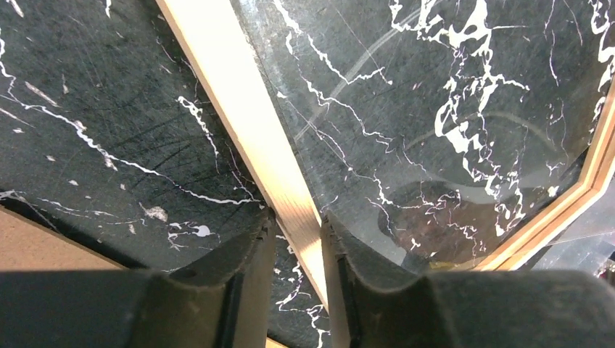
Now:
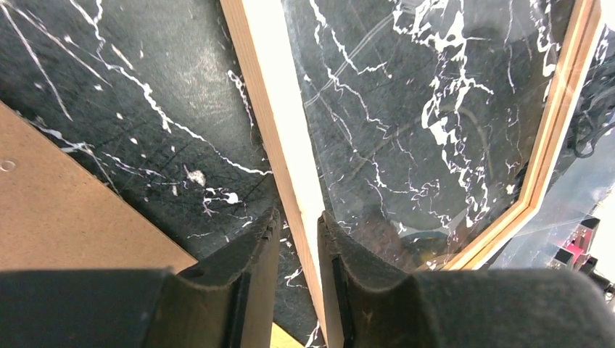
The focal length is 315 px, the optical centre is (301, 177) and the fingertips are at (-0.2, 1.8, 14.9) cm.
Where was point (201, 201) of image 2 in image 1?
[166, 237]
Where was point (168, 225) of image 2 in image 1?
[129, 263]
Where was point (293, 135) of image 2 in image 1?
[277, 157]
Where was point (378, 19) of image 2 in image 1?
[371, 17]
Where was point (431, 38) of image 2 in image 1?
[444, 33]
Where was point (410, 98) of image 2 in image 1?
[418, 105]
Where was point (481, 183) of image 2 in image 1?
[515, 189]
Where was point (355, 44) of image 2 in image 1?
[342, 50]
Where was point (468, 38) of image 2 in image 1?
[494, 28]
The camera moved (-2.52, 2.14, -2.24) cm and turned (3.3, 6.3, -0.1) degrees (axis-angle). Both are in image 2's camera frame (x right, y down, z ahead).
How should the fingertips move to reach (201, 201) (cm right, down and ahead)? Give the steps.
In image 1: (166, 237)
Lens distortion: small
With the camera's turn undone = (166, 237) rotated by (-3.3, -6.3, 0.1) degrees = (120, 260)
Shift in x = 120 − 201 = -81 px
Pixels from centre = 120 − 301 = -181 px
Depth = (focal length × move right − pixels from centre × move ahead) ÷ shift = (315 × (-2.52) − (-181) × (-2.24)) ÷ (-81) = (-793.8 − 405.44) ÷ (-81) = -1199.24 ÷ (-81) = 14.8 cm
Right of the camera = (x − centre x) × depth ÷ focal length = (201 − 301) × 14.8 ÷ 315 = -4.7 cm
Down from the camera = (y − centre y) × depth ÷ focal length = (201 − 177) × 14.8 ÷ 315 = 1.1 cm
From the fingertips = (right, down, depth) − fingertips = (-4.7, 1.1, 14.8) − (-0.2, 1.8, 14.9) = (-4.5, -0.7, -0.1) cm
Between the fingers? maybe
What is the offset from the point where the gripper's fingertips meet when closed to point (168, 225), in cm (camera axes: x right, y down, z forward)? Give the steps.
In image 1: (129, 263)
Lens distortion: small
With the camera's turn undone = (129, 263) rotated by (-3.3, -6.3, 0.1) degrees = (77, 289)
Shift in x = 77 − 168 = -91 px
Pixels from centre = 77 − 301 = -224 px
Depth = (focal length × move right − pixels from centre × move ahead) ÷ shift = (315 × (-2.52) − (-224) × (-2.24)) ÷ (-91) = (-793.8 − 501.76) ÷ (-91) = -1295.56 ÷ (-91) = 14.2 cm
Right of the camera = (x − centre x) × depth ÷ focal length = (168 − 301) × 14.2 ÷ 315 = -6.0 cm
Down from the camera = (y − centre y) × depth ÷ focal length = (225 − 177) × 14.2 ÷ 315 = 2.2 cm
From the fingertips = (right, down, depth) − fingertips = (-6.0, 2.2, 14.2) − (-0.2, 1.8, 14.9) = (-5.8, 0.4, -0.7) cm
Between the fingers? no
